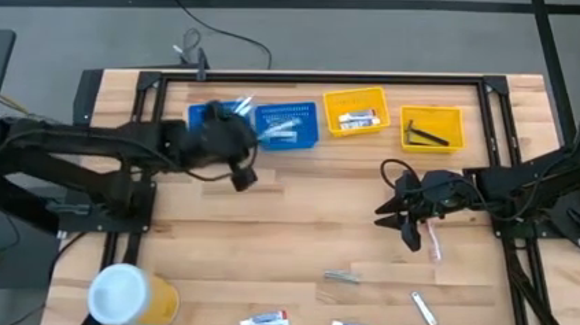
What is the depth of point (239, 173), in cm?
82.1
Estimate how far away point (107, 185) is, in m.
0.893
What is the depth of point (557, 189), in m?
0.846
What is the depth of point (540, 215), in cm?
91.1
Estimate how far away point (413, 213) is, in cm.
89.5
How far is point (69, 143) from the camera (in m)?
0.678
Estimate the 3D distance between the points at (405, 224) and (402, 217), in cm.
3.8
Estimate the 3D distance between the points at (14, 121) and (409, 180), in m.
0.695
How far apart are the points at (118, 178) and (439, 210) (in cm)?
66.0
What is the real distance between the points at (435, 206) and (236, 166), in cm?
40.0
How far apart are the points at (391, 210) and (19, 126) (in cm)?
71.3
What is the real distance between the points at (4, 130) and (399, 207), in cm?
75.5
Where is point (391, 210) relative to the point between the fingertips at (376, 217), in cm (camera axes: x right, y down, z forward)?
3.4, -1.5, 0.3
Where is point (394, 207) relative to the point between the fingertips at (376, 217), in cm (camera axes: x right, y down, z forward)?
3.9, -2.2, -0.3
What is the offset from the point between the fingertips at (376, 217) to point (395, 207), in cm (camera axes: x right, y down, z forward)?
4.2, -2.2, -0.4
